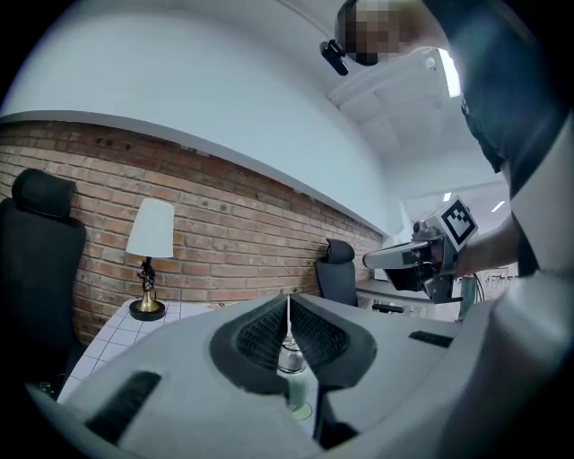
The Euclidean distance from the surface at (343, 119) to the surface at (371, 239) measures 1694 mm.
The estimated distance from the surface at (388, 252) to the surface at (164, 194) is 742 mm.
Comparing the surface at (297, 129) and the surface at (164, 194), the more distant object is the surface at (297, 129).
The distance between the lens and the surface at (391, 137) is 1862 mm.
When the surface at (343, 119) and the surface at (286, 136) are compared by distance to the camera, the closer is the surface at (286, 136).
